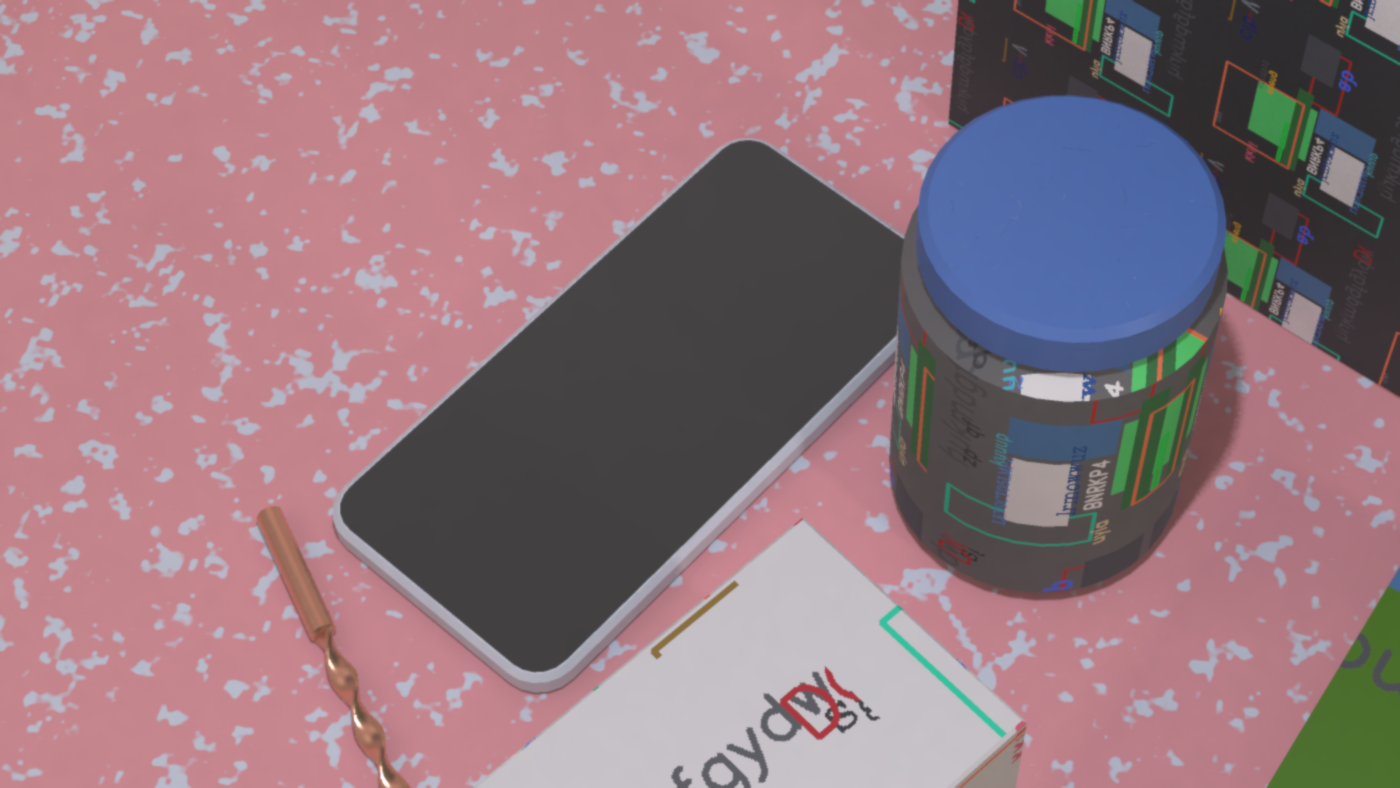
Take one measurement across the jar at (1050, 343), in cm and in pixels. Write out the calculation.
True span ≈ 6.8 cm
Endpoints: (897, 334), (1211, 353)
Span in the image = sqrt((1211 - 897)^2 + (353 - 334)^2) = 315 px
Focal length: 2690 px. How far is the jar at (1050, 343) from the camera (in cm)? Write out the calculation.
Depth = focal length * true span / span in the image = 2690 * 6.8 / 315 = 58.1 cm
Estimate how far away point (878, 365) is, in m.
0.669
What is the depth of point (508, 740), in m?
0.624
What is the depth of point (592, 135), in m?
0.719
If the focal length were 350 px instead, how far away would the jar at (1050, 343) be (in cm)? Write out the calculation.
Depth = focal length * true span / span in the image = 350 * 6.8 / 315 = 7.6 cm
